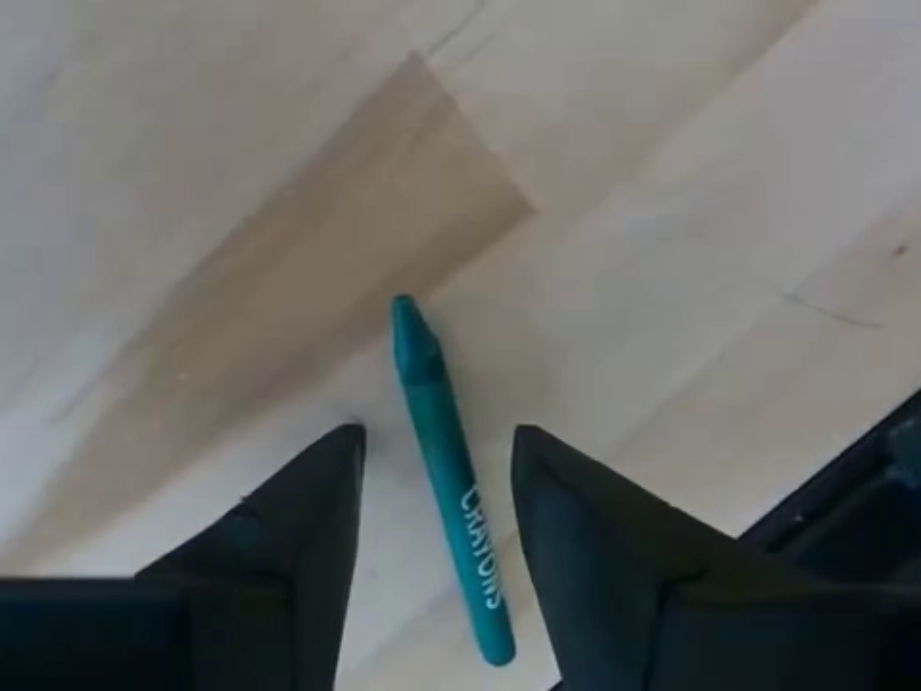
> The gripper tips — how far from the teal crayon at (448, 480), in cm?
About 0.4 cm.
